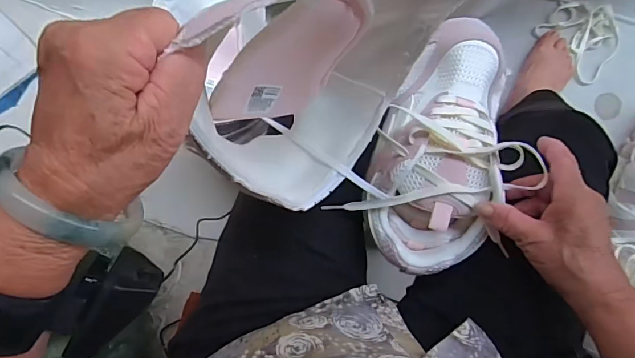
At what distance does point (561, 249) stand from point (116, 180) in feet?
0.996

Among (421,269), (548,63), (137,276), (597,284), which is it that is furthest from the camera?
(548,63)

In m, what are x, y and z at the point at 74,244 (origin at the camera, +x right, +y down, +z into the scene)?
(-0.107, 0.029, 0.183)

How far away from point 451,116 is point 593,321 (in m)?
0.195

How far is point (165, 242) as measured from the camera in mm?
796

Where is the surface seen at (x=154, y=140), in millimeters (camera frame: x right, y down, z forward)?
(-71, -16, 184)

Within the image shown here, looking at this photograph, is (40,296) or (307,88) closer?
(40,296)

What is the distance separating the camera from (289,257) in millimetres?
386

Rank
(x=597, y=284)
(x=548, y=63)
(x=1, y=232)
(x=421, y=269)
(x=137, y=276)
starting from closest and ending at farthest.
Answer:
1. (x=1, y=232)
2. (x=137, y=276)
3. (x=597, y=284)
4. (x=421, y=269)
5. (x=548, y=63)

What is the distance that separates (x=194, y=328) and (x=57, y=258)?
227mm

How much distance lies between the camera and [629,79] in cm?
77.7

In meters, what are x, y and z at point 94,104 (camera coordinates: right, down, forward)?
(-0.089, -0.029, 0.168)

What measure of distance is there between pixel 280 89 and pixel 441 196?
0.168 m

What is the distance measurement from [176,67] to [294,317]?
245mm

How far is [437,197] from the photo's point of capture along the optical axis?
0.366 metres

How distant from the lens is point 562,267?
310 mm

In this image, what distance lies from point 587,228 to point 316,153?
0.685 feet

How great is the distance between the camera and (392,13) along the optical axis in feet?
0.841

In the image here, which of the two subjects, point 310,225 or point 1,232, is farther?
point 310,225

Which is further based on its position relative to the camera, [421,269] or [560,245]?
[421,269]

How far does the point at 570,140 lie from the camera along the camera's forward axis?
42.7 cm

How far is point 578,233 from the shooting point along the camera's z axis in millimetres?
311

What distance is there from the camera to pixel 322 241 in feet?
1.284
